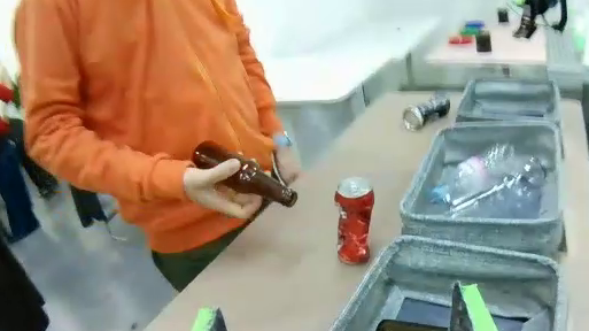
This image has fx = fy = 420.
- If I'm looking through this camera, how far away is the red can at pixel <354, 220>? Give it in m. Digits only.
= 0.581
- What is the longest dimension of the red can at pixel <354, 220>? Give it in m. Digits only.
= 0.130
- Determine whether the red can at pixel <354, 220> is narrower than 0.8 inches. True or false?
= False.
